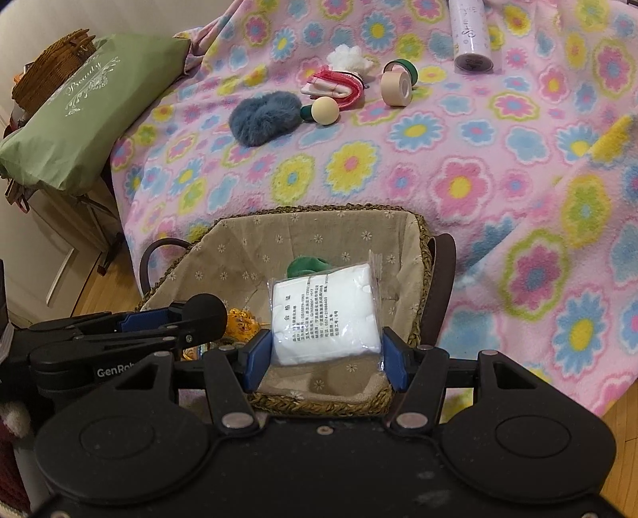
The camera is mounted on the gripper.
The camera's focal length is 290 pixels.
Q: What's the distance to the spot at (483, 99) from the camera position?
A: I'd say 29.4cm.
Q: Find the real distance, not the image one, between the spot at (287, 207) and the spot at (386, 9).
A: Estimated: 40.4cm.
Q: The spot at (101, 208) nearer to the lens than the spot at (315, 470)?
A: no
Q: Let me know the depth of the spot at (287, 207).
A: Looks like 30.0cm.
Q: I'd like the distance from the camera to the spot at (532, 105).
A: Estimated at 26.0cm.
